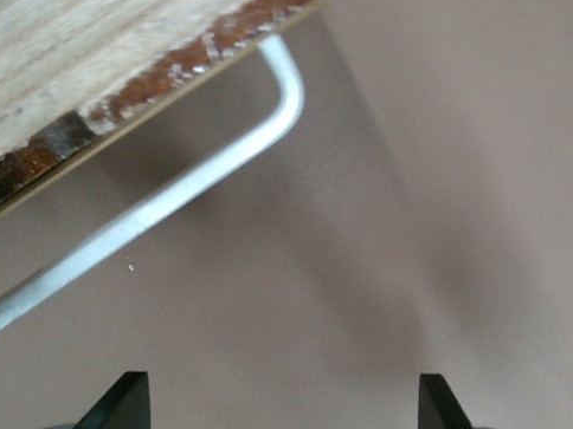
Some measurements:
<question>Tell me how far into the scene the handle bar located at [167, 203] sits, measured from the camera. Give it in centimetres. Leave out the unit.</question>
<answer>30.2</answer>
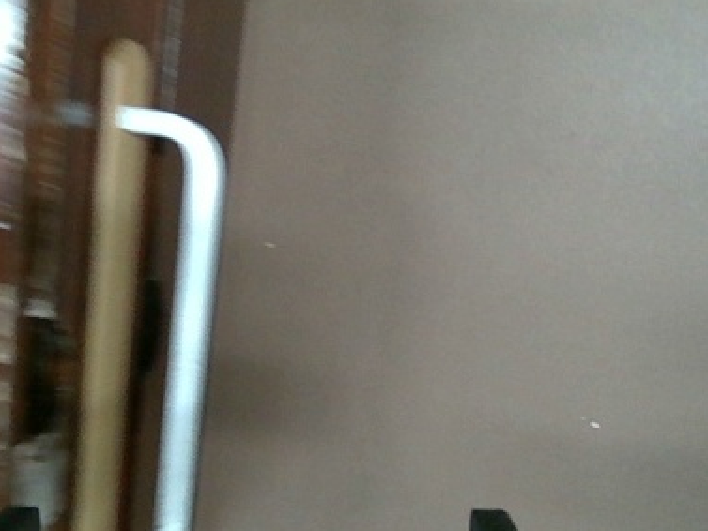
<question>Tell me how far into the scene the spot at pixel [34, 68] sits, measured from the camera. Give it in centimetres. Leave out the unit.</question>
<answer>17.4</answer>
